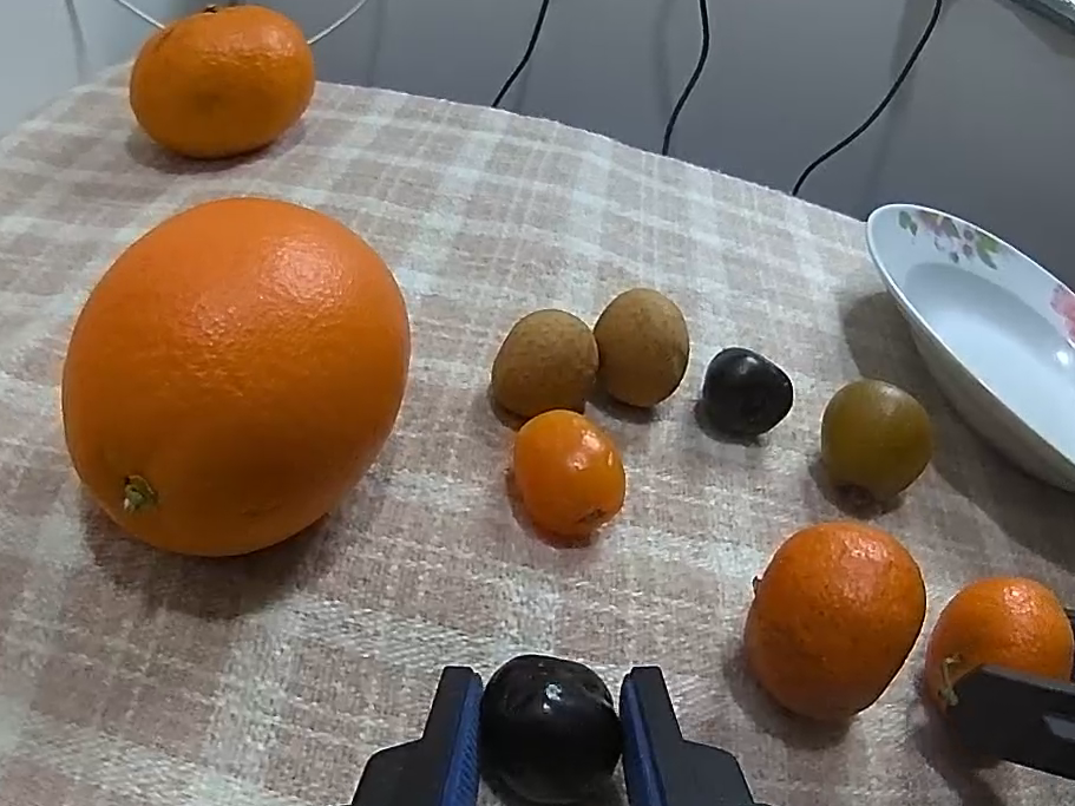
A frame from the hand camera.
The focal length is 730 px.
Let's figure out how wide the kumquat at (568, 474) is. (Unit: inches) 0.9 inches
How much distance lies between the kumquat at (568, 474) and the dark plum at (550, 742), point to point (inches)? 2.4 inches
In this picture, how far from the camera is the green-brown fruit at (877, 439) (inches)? 7.0 inches
